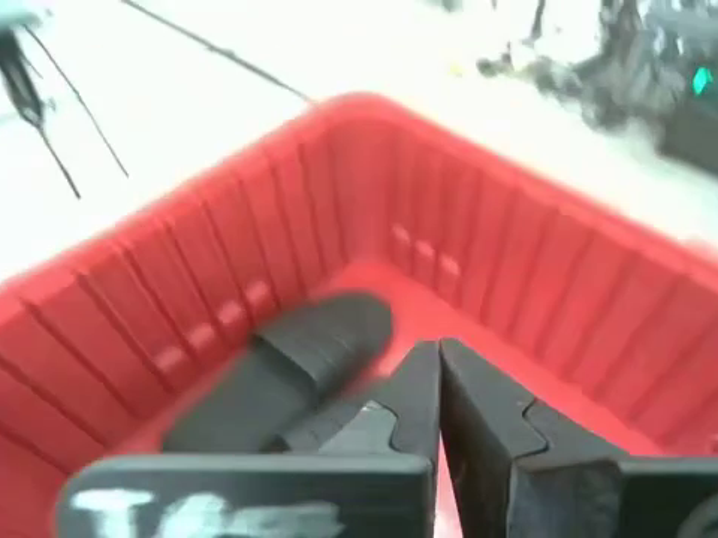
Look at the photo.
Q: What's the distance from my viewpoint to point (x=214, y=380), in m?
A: approximately 0.473 metres
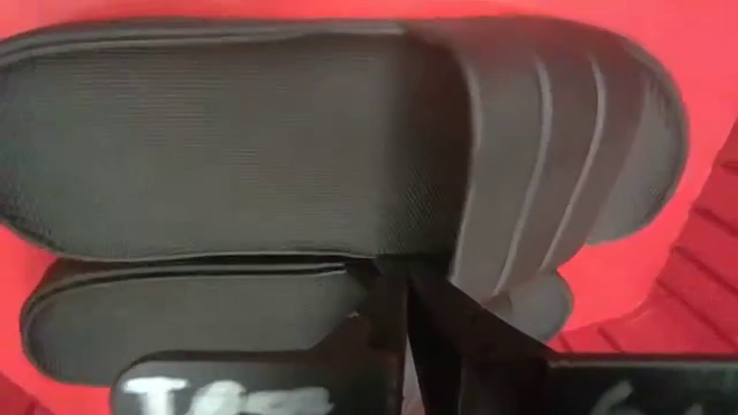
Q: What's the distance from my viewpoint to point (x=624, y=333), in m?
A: approximately 0.264 metres
